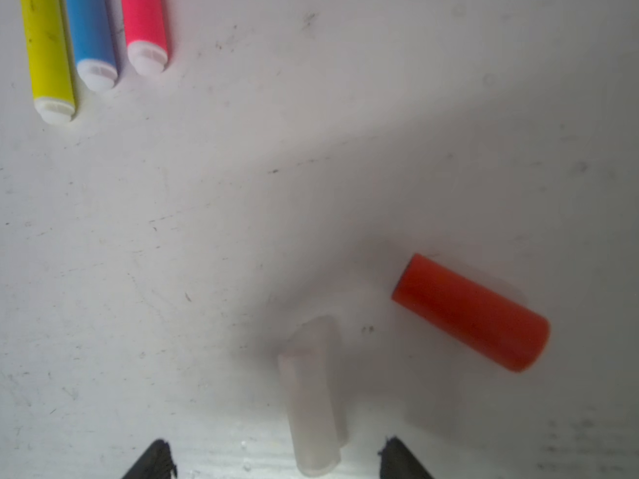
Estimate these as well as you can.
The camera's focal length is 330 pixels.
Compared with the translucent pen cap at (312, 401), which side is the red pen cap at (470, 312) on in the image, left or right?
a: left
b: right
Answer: b
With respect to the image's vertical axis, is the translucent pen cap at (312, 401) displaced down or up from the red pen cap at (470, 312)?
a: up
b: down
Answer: b
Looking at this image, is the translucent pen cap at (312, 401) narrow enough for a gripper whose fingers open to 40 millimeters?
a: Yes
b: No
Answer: a
